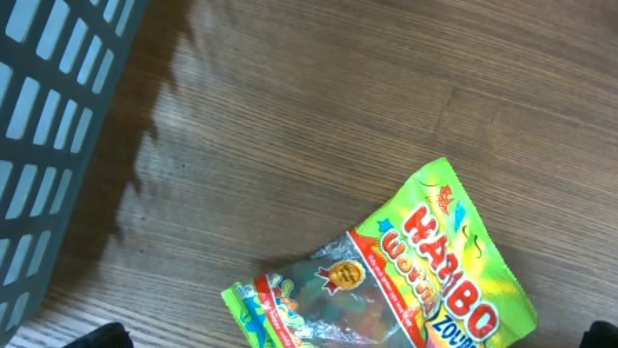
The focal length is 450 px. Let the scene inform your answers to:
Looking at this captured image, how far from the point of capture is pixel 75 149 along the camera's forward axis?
27.9 cm

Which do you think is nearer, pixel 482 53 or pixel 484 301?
pixel 484 301

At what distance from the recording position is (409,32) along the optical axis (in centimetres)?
33.4

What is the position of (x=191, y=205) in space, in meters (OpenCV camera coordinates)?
(-0.081, 0.022, 0.321)

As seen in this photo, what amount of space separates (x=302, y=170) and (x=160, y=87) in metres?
0.114

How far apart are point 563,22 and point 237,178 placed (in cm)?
27.9

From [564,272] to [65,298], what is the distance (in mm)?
357

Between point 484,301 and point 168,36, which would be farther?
point 168,36

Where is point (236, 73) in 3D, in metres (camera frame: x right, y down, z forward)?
(-0.050, -0.071, 0.329)

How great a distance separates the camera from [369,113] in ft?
1.075

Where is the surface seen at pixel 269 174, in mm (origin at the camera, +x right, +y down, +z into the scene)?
(-27, 1, 323)

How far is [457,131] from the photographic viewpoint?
327 mm

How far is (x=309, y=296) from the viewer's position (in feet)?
0.926

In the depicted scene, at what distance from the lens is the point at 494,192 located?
12.74 inches

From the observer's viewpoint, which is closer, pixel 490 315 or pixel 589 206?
pixel 490 315

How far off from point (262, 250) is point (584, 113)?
0.267m

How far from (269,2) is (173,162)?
0.134 meters

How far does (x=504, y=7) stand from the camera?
336 millimetres

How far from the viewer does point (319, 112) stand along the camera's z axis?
0.327m

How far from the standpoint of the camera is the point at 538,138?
327 millimetres

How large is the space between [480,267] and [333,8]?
8.36 inches
